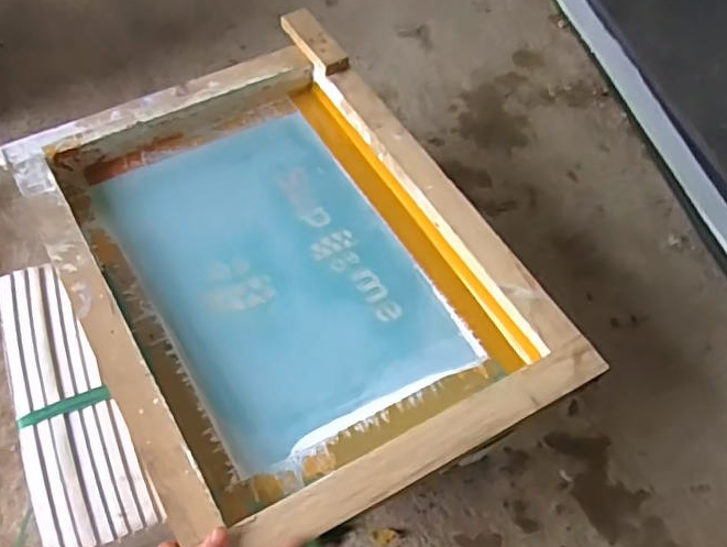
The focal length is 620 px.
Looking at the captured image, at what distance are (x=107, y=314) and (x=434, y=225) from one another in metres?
0.317

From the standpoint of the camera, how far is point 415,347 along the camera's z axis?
1.871 ft

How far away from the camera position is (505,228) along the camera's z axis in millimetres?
831

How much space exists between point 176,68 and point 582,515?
32.19 inches

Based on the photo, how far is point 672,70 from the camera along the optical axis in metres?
0.955

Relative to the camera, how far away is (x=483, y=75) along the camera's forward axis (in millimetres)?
993

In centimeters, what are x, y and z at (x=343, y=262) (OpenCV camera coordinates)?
(-2.1, -0.9, 60.9)

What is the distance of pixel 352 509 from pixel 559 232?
1.670ft

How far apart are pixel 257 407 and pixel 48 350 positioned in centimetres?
19.4

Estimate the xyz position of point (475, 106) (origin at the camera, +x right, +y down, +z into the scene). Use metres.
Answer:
(0.154, -0.234, 0.946)

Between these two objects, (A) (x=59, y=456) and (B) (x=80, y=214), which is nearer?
(A) (x=59, y=456)

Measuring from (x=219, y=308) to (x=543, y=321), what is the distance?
11.21 inches

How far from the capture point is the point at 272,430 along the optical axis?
0.507 metres

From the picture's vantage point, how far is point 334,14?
1.043 m

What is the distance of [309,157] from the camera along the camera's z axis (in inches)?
26.63

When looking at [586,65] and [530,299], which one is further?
[586,65]

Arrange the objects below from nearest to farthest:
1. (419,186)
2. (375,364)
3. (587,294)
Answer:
(375,364), (419,186), (587,294)

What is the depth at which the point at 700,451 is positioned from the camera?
2.286 feet

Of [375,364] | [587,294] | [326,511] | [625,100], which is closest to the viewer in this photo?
[326,511]

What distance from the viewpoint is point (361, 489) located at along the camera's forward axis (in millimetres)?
454

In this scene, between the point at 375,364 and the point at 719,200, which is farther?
the point at 719,200

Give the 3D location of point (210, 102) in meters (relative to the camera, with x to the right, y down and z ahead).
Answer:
(-0.164, -0.179, 0.661)

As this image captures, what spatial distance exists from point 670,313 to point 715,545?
0.262m
